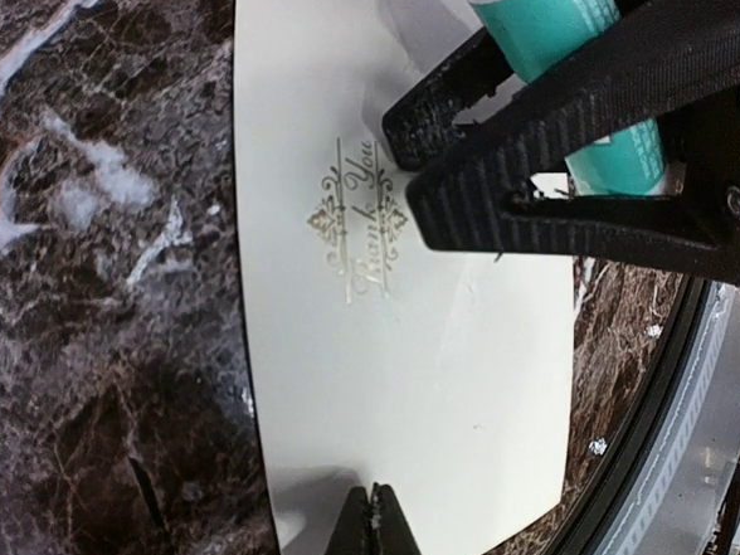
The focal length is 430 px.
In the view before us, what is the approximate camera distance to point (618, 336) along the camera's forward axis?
0.166 m

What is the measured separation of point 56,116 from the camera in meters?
0.060

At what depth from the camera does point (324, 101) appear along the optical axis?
88mm

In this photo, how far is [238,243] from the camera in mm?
81

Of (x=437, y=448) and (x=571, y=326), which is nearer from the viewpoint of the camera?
(x=437, y=448)

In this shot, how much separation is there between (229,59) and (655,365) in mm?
236

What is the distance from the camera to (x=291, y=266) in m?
0.086

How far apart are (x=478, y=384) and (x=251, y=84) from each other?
95 mm

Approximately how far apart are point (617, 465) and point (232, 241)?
204mm

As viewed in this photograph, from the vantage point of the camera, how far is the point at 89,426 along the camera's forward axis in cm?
6.6

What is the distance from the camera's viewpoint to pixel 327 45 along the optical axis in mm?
88

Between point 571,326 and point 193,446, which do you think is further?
point 571,326

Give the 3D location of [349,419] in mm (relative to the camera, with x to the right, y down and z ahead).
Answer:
(-5, 32, 94)

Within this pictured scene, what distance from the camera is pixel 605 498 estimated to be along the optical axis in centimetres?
17.4

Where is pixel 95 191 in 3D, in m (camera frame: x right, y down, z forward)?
(-0.049, -0.015, 0.066)

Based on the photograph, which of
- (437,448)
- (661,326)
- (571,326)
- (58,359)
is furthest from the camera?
(661,326)

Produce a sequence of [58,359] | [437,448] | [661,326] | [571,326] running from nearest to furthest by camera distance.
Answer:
[58,359]
[437,448]
[571,326]
[661,326]

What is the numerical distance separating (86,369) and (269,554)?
2.32 inches

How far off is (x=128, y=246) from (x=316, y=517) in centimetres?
7.2

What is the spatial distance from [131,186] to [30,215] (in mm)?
20

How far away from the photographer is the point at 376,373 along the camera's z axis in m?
0.098

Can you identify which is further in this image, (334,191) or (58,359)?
(334,191)

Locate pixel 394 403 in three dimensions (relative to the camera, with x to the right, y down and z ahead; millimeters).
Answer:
(6, 30, 100)
